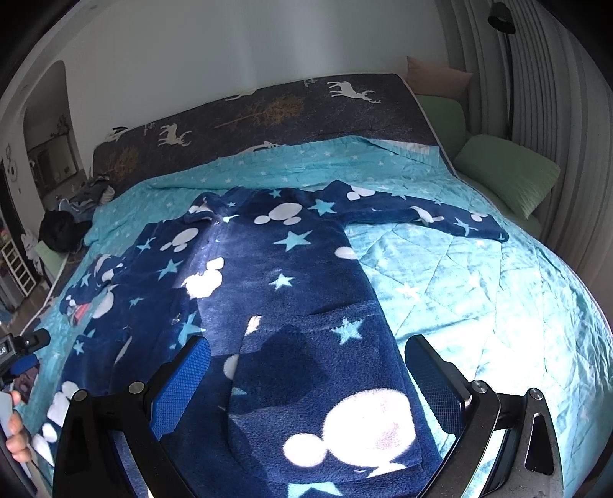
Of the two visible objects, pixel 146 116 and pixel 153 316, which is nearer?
pixel 153 316

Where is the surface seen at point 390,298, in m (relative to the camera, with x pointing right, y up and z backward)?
(0.085, -0.033, -0.232)

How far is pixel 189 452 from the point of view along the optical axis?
12.2 cm

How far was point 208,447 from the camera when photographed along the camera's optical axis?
0.131m

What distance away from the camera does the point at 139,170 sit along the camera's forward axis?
0.936 meters

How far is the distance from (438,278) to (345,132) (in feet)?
2.668

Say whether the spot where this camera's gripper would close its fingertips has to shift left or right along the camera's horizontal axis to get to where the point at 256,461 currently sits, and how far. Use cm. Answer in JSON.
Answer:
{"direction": "left", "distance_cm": 3.7}

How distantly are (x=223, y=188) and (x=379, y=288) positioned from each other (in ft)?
2.258

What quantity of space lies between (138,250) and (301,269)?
0.374 meters

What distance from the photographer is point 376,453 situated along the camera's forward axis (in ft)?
0.392

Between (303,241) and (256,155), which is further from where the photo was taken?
(256,155)

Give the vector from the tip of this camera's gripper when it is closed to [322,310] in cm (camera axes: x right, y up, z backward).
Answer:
(1.3, -0.6, -10.1)

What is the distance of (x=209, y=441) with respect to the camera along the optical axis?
135 mm

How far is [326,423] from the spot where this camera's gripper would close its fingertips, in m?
0.079

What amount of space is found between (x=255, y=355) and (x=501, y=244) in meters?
0.443

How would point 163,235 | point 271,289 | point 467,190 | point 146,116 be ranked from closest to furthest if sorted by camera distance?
point 271,289
point 163,235
point 467,190
point 146,116

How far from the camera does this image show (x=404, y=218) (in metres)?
0.366

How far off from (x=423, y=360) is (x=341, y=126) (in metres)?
0.988

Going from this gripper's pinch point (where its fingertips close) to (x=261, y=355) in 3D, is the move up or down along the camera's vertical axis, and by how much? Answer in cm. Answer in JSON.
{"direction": "down", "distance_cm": 4.2}

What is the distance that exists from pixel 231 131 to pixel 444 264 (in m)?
1.041

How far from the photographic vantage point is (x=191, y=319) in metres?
0.237

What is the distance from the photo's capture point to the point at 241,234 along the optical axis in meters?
0.389

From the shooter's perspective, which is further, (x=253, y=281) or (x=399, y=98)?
(x=399, y=98)

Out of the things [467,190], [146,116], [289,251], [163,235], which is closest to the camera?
[289,251]

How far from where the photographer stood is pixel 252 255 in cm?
33.2

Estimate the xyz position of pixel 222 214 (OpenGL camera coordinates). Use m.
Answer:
(-0.173, 0.107, -0.455)

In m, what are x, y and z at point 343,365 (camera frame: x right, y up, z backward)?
(0.029, -0.080, -0.181)
